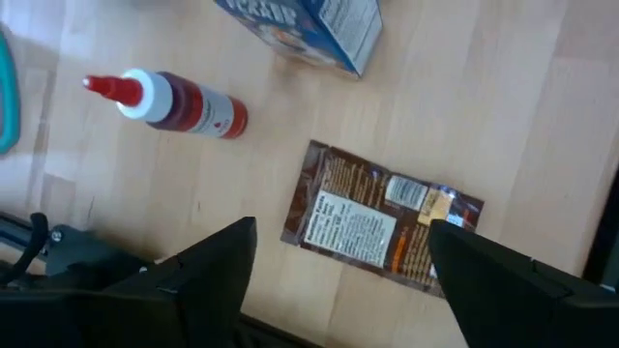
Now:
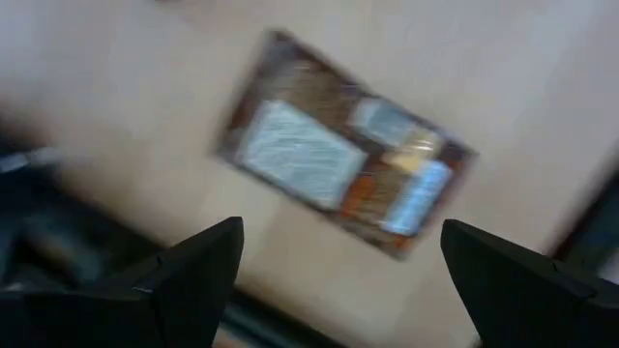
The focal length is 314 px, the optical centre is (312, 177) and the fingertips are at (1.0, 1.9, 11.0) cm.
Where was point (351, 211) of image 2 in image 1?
[395, 266]
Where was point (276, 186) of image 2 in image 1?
[334, 256]
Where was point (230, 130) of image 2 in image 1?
[293, 219]
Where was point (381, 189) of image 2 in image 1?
[413, 243]
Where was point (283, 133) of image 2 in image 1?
[332, 215]
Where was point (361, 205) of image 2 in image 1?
[402, 259]
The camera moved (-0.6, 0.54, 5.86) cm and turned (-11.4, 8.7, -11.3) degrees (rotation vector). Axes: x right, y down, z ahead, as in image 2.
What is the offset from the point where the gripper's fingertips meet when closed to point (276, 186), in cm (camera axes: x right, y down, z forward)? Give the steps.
In image 1: (334, 256)
Lens distortion: small
Corrected for the turn = (334, 256) rotated by (11.4, -8.7, 11.3) degrees = (277, 190)
Disparity in y = 190 - 186 = 4 px, too small to triangulate
Estimated depth ≈ 18.6 cm
Right of the camera = (x - centre x) · depth / focal length = (276 - 312) · 18.6 / 314 = -2.1 cm
Down from the camera = (y - centre y) · depth / focal length = (186 - 177) · 18.6 / 314 = 0.5 cm
Offset = (right, down, depth) - fingertips = (-2.1, 0.5, 18.6) - (1.0, 1.9, 11.0) = (-3.1, -1.4, 7.6) cm
If I closed now, would that point be between the fingertips? no
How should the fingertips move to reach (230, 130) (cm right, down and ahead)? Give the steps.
In image 1: (293, 219)
Lens distortion: small, but there's too little parallax to triangulate reliably
Estimated depth ≈ 18.7 cm
Right of the camera = (x - centre x) · depth / focal length = (230 - 312) · 18.7 / 314 = -4.9 cm
Down from the camera = (y - centre y) · depth / focal length = (130 - 177) · 18.7 / 314 = -2.8 cm
Offset = (right, down, depth) - fingertips = (-4.9, -2.8, 18.7) - (1.0, 1.9, 11.0) = (-5.9, -4.7, 7.7) cm
If I closed now, would that point be between the fingertips? no
